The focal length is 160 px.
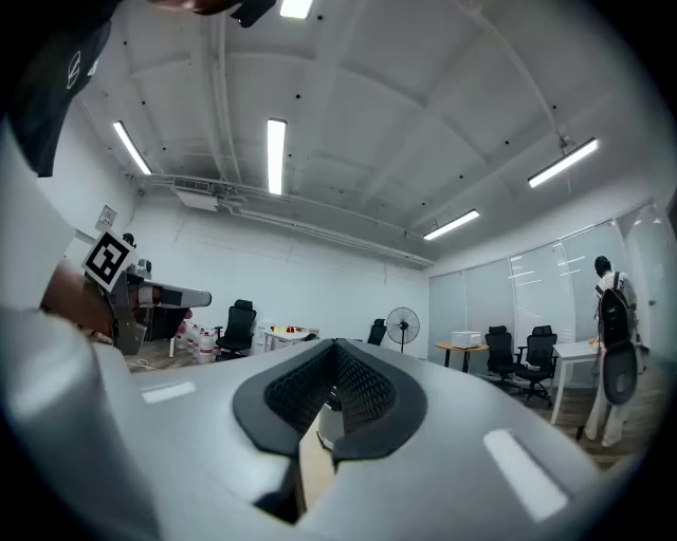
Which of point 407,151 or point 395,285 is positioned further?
point 395,285

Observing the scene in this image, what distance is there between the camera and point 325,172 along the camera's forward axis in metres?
3.090

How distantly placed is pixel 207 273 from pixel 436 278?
18.766 feet

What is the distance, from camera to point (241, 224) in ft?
10.927

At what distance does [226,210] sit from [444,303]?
5.900 metres

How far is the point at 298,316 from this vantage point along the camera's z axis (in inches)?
127.63

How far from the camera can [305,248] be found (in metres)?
3.690

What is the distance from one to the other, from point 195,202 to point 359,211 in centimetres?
404.6

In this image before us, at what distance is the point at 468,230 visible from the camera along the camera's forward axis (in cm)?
340.3

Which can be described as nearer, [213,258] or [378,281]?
[213,258]

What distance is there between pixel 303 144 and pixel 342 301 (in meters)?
3.242

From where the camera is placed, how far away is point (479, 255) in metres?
3.031

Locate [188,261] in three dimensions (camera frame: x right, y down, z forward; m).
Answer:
(-3.201, -0.064, 2.717)

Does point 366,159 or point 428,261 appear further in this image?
point 428,261

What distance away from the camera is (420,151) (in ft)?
7.622

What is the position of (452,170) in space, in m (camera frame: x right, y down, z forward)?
(2.274, -1.857, 2.480)

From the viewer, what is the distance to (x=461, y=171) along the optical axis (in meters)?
2.420

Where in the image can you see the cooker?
(330, 420)
